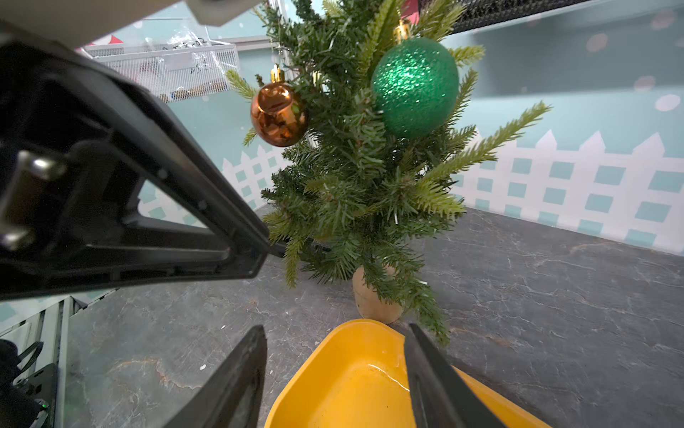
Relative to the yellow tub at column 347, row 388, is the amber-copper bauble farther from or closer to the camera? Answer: Closer.
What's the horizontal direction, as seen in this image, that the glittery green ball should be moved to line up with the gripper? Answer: Left.
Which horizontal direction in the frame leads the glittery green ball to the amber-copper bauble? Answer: Left.
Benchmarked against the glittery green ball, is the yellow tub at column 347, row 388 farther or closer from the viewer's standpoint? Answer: Farther.
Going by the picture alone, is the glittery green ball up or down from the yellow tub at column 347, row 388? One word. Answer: Up.
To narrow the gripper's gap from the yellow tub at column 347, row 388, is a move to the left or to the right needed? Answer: Right.
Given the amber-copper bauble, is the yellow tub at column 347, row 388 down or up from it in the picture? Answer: Down.
